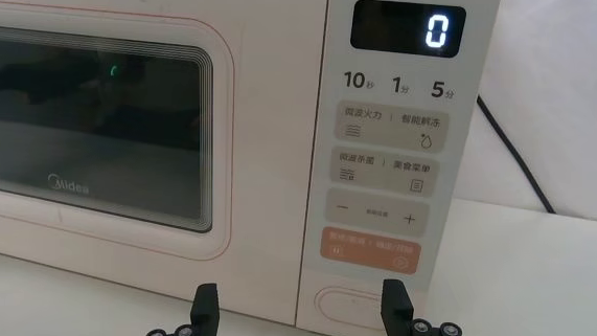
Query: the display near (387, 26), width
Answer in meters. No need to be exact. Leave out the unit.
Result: 0.02
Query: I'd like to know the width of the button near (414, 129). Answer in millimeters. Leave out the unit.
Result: 21
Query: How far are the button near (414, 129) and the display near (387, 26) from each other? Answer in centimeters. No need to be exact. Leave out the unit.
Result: 5
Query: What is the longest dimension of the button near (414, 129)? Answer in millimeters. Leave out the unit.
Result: 57
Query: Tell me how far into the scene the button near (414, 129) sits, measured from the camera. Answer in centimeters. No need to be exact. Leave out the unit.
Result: 22
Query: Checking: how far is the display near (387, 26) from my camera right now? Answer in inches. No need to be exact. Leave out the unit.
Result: 8
